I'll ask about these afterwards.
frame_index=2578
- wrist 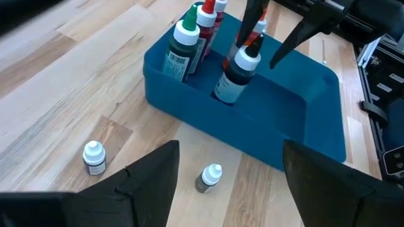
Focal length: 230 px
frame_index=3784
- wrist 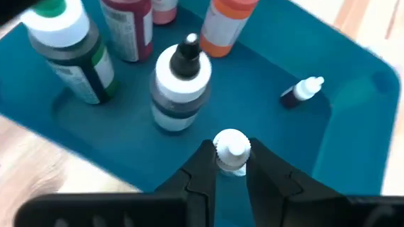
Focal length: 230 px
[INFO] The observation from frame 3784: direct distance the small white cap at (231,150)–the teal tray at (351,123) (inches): 7.0
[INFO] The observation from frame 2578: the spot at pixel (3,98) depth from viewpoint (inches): 9.6
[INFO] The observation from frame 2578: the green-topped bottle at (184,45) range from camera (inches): 10.0
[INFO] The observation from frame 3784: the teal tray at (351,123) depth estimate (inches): 8.4
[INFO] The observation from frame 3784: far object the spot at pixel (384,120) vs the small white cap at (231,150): spot at pixel (384,120)
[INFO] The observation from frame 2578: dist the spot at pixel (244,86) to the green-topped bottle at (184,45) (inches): 3.5
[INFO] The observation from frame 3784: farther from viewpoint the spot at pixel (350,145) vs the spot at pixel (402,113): spot at pixel (402,113)
